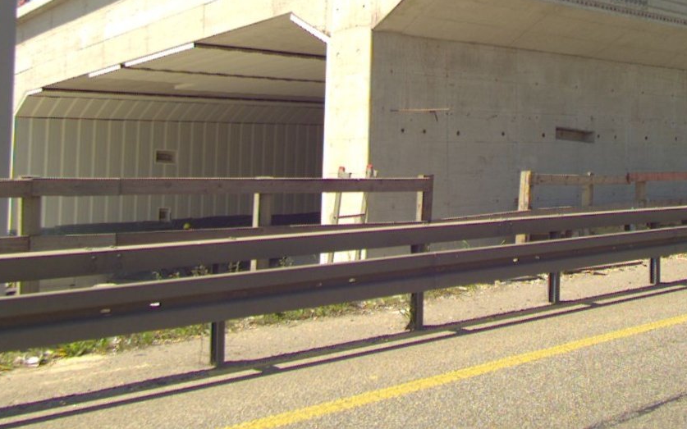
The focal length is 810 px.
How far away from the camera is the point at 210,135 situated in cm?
2928

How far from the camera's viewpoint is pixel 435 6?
11.8 meters

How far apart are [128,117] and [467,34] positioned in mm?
16947

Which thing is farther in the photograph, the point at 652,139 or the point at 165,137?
the point at 165,137

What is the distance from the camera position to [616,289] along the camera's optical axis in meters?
9.18

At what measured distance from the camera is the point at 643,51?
1590cm

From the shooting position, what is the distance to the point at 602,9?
13.6 metres

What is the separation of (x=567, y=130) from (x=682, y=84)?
3.97 meters

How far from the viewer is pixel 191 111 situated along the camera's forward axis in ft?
92.4

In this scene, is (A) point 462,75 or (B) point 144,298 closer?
(A) point 462,75

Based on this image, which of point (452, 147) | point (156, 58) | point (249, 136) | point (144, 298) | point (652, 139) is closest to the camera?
point (452, 147)

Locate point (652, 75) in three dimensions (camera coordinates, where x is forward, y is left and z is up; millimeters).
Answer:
(16628, -6419, 2781)

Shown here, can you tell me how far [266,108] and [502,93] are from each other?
17.0 m

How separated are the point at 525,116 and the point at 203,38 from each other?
6458mm

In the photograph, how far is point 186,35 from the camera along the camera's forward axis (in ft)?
53.6

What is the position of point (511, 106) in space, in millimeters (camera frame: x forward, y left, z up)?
(13887, -2906, 1793)

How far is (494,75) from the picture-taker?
13.6 metres

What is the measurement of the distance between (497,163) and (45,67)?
47.9 ft

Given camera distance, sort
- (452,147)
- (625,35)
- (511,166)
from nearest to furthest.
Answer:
1. (452,147)
2. (511,166)
3. (625,35)

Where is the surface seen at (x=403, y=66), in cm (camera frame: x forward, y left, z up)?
(1225, -91, 217)

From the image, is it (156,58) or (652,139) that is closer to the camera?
(652,139)

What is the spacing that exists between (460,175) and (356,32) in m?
2.83

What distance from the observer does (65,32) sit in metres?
21.7
